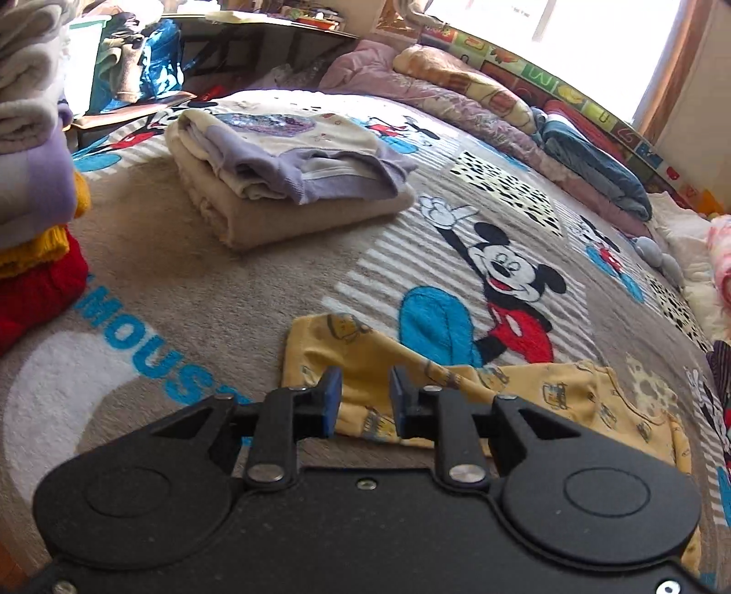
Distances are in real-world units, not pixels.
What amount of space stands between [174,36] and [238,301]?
3.569 ft

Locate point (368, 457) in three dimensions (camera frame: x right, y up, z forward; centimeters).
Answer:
(0.0, -9.7, 18.5)

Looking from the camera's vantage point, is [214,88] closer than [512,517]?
No

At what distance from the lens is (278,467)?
61 millimetres

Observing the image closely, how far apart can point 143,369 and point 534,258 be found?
48.7 cm

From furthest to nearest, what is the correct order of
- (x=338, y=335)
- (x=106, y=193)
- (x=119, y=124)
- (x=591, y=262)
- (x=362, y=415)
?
1. (x=119, y=124)
2. (x=591, y=262)
3. (x=106, y=193)
4. (x=338, y=335)
5. (x=362, y=415)

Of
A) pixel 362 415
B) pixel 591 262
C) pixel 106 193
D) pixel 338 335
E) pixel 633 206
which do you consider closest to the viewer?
pixel 362 415

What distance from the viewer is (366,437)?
0.19m

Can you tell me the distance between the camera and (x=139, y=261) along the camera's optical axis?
23.1 cm

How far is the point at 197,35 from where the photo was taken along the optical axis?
0.82 m

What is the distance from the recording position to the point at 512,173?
0.83m

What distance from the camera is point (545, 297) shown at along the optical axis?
0.39 metres

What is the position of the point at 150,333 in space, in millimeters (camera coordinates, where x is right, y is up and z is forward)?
(-145, -27, 193)

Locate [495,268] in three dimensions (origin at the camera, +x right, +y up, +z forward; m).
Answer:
(0.158, 0.032, 0.402)

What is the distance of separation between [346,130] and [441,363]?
307mm

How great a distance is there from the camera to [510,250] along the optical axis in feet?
1.49

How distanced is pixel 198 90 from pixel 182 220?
1567 mm

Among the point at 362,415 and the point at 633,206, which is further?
the point at 633,206

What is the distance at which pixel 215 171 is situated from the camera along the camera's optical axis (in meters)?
0.27

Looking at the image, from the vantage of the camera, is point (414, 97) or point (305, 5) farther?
point (305, 5)

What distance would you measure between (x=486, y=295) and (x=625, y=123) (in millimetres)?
1579

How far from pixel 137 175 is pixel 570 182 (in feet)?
4.06

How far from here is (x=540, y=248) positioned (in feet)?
1.63
